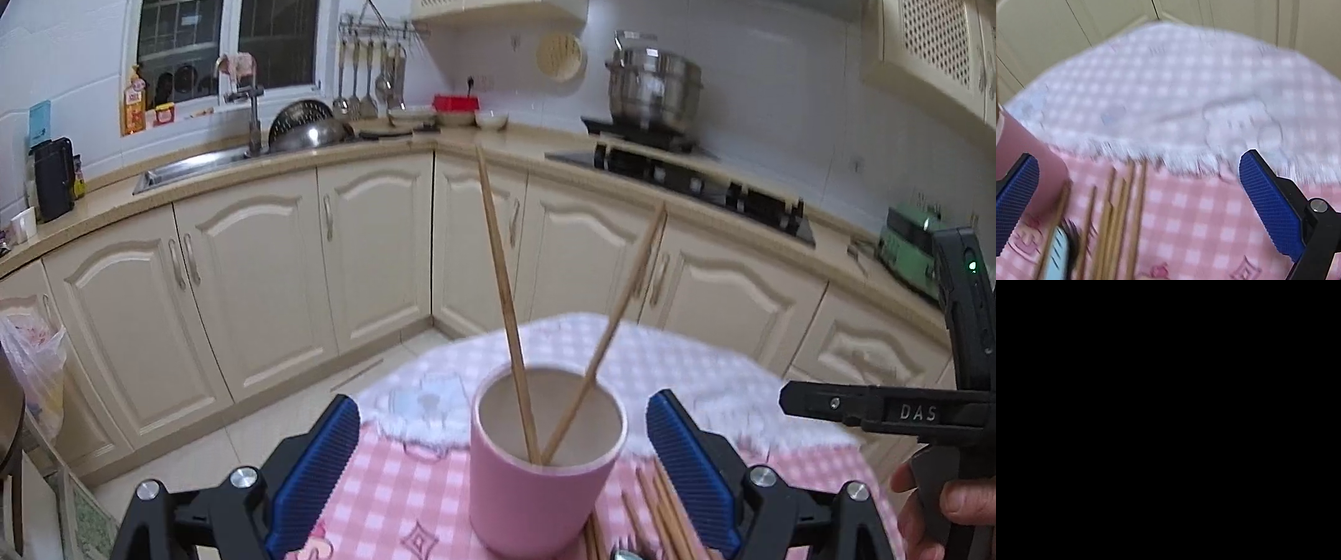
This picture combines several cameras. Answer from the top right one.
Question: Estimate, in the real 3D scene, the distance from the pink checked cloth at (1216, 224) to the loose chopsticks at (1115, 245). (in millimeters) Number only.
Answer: 91

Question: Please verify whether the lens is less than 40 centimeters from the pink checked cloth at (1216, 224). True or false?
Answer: true

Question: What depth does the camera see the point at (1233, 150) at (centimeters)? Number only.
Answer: 23.0

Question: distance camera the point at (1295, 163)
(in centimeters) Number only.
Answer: 21.3

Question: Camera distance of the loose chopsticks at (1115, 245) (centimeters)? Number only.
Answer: 21.8

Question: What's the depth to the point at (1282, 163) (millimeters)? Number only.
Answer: 216

